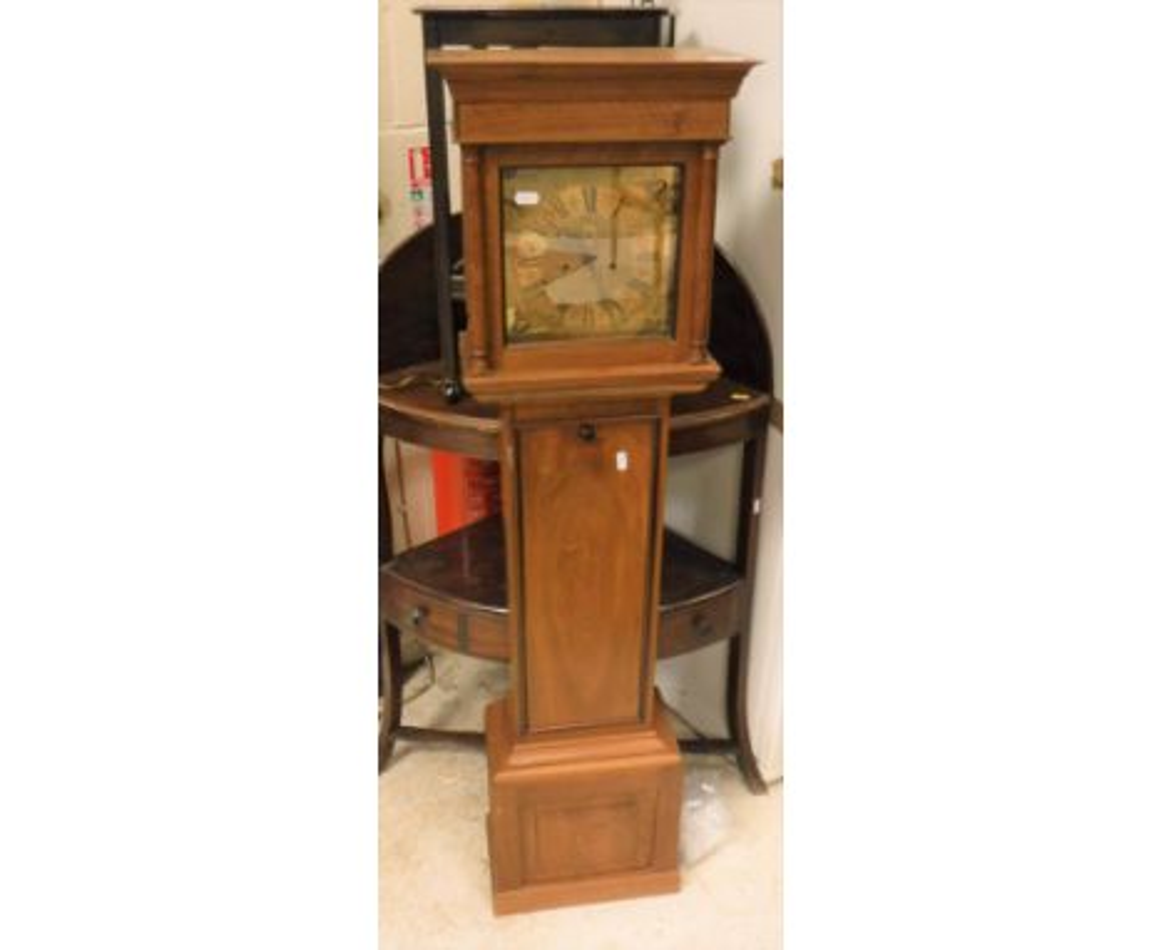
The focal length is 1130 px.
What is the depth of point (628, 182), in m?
1.79
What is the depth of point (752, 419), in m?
2.26
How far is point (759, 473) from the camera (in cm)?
232.6
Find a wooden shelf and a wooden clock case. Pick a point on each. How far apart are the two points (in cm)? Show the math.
Wooden shelf: pixel (478, 593), depth ≈ 238.7 cm
Wooden clock case: pixel (585, 468), depth ≈ 199.0 cm
Offset in the image plane ≈ 34.4 cm
Depth offset = 238.7 - 199.0 = 39.7 cm
Distance = √(offset in the image plane² + depth offset²) = √(34.4² + 39.7²) = 52.5 cm
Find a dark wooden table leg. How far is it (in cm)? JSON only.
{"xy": [744, 625], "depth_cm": 247.4}
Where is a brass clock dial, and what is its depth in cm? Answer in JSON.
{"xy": [590, 252], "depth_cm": 183.6}
